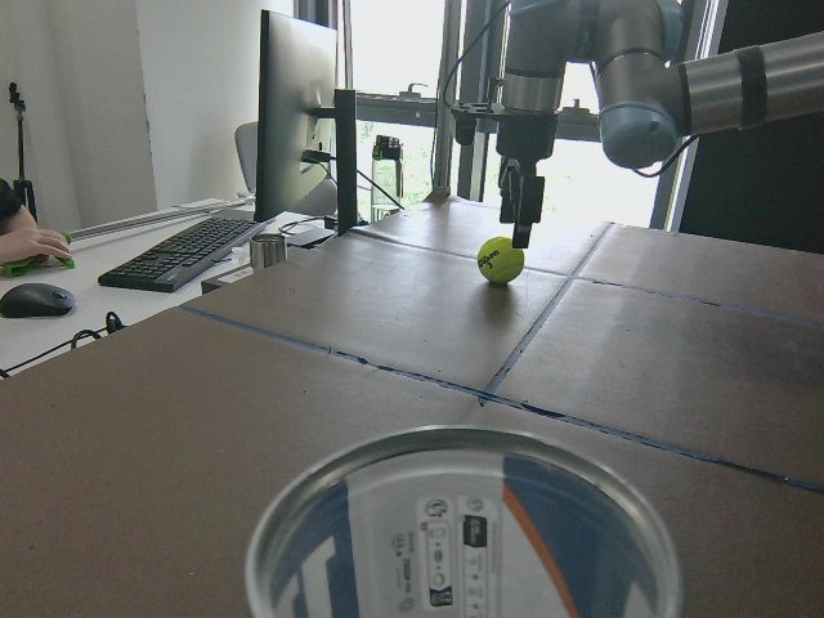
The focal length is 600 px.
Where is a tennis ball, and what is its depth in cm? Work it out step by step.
Position in the image: (498, 260)
Opposite edges: (483, 245), (517, 275)
Size in the image = √((517 - 483)² + (275 - 245)²) = 45 px
True size ≈ 6.4 cm
Distance = focal length · true size / size in the image = 600 · 6.4 / 45 = 85.3 cm
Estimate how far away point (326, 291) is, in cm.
80.7
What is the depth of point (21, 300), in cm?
89.9
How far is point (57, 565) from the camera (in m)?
0.362
